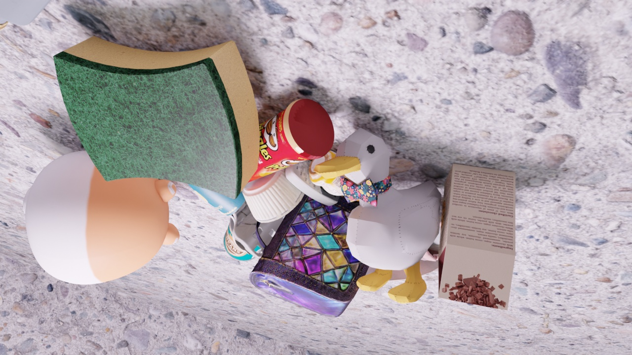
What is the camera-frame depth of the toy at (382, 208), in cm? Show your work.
Opposite edges: (350, 134), (421, 296)
Real span across the line of sight ≈ 27.5 cm
Apparent span = √((421 - 350)² + (296 - 134)²) = 177 px
Focal length ≈ 450 px
Depth = focal length × real span / apparent span = 450 × 27.5 / 177 = 69.9 cm
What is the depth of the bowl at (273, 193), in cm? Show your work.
Opposite edges: (252, 215), (303, 194)
Real span across the line of sight ≈ 9.9 cm
Apparent span = √((303 - 252)² + (215 - 194)²) = 55 px
Depth = focal length × real span / apparent span = 450 × 9.9 / 55 = 81.0 cm
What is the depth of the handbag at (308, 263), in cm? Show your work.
Opposite edges: (344, 198), (292, 302)
Real span across the line of sight ≈ 21.7 cm
Apparent span = √((344 - 292)² + (302 - 198)²) = 116 px
Depth = focal length × real span / apparent span = 450 × 21.7 / 116 = 84.2 cm
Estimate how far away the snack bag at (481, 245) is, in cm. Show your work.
Opposite edges: (483, 167), (473, 303)
Real span across the line of sight ≈ 20.7 cm
Apparent span = √((483 - 473)² + (303 - 167)²) = 136 px
Depth = focal length × real span / apparent span = 450 × 20.7 / 136 = 68.5 cm
